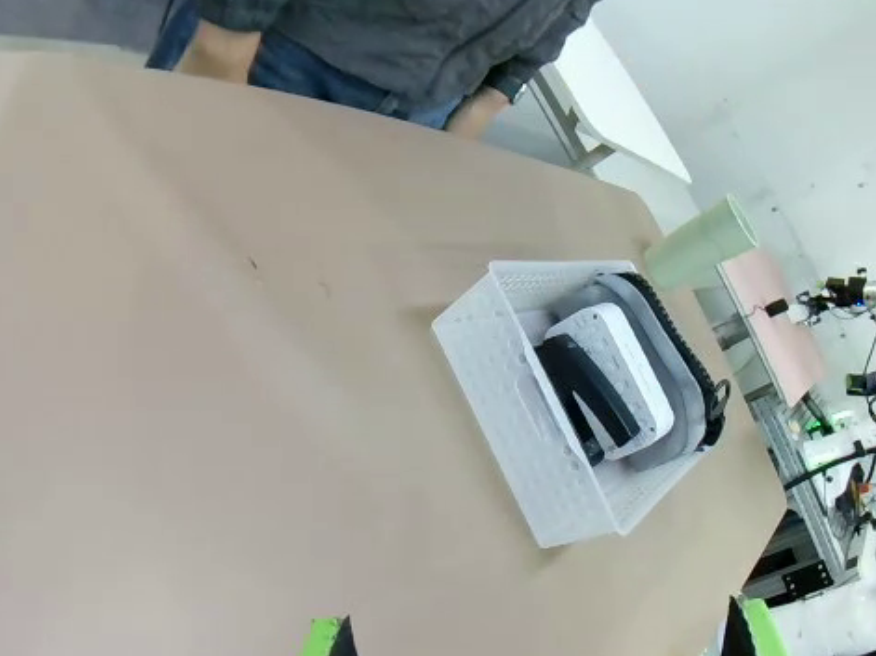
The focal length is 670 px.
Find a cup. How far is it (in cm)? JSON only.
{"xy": [696, 248], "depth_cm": 92.3}
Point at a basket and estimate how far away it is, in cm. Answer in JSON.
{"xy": [517, 430], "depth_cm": 48.5}
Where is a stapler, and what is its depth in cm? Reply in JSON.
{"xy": [583, 387], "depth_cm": 58.8}
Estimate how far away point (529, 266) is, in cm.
51.3
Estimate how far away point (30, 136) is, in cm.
29.9
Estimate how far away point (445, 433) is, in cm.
47.2
